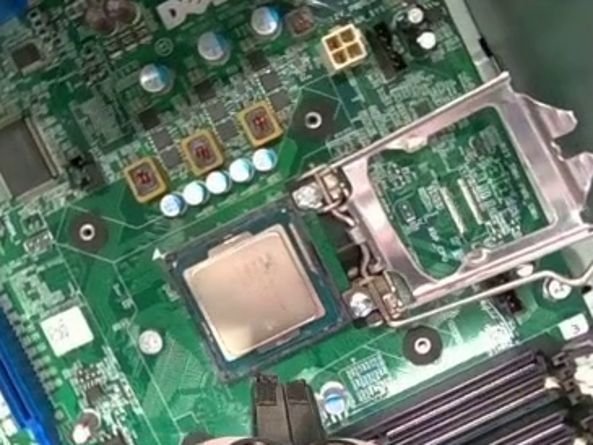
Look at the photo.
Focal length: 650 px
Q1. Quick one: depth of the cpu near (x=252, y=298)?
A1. The depth is 18.8 cm.

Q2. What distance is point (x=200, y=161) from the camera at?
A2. About 18.4 cm from the camera.

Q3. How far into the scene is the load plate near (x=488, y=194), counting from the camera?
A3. Around 19.5 cm.

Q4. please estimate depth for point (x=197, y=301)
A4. Its depth is about 18.8 cm.

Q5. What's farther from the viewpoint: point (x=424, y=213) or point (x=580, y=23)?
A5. Point (x=424, y=213) is further away.

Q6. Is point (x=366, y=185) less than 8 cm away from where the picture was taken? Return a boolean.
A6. False

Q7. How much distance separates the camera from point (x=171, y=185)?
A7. Roughly 18.9 cm from the viewpoint.

